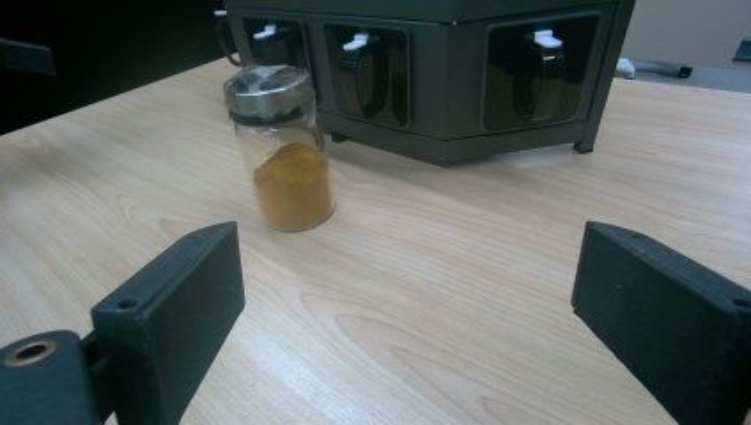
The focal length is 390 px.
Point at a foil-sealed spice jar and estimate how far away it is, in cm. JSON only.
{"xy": [270, 92], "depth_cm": 22.8}
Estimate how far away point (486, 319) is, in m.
0.217
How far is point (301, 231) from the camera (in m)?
0.290
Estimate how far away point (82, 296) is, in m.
0.254
